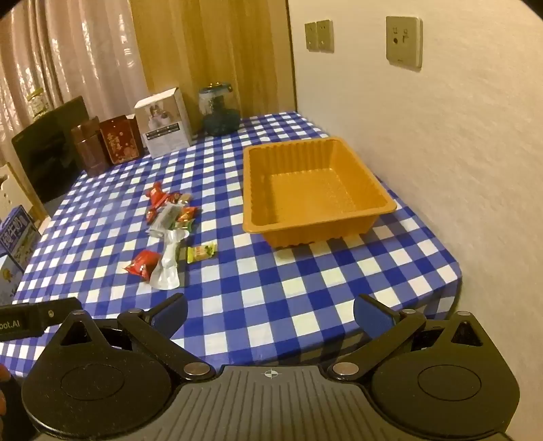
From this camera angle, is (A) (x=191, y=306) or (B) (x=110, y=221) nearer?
(A) (x=191, y=306)

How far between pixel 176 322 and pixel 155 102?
2.339ft

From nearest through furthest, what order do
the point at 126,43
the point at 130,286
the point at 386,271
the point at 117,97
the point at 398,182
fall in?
the point at 386,271
the point at 130,286
the point at 398,182
the point at 126,43
the point at 117,97

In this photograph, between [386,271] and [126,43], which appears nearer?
[386,271]

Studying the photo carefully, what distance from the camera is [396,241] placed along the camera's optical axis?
1.180 feet

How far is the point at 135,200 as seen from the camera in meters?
0.550

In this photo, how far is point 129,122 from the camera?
2.127 ft

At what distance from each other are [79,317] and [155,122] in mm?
734

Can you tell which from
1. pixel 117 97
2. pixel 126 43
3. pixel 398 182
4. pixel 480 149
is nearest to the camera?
pixel 480 149

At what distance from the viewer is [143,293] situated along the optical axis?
34.2cm

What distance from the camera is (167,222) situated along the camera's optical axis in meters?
0.437

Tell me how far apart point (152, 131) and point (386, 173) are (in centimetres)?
64.9

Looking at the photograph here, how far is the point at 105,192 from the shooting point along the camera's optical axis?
60.5cm

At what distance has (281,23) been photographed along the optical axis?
63.1cm

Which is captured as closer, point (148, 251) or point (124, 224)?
point (148, 251)

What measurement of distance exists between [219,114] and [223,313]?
0.627 m

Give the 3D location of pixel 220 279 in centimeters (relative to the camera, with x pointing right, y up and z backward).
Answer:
(-7.0, -6.3, -34.9)

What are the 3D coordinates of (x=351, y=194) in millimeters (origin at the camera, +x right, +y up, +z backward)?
(148, 74, -446)

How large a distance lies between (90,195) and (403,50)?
0.827 meters

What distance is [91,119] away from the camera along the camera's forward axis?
1.995 feet

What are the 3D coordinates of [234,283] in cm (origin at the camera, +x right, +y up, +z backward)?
(-4.9, -6.7, -34.2)

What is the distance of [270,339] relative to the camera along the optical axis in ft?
0.899

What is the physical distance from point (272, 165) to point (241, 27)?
54.3cm
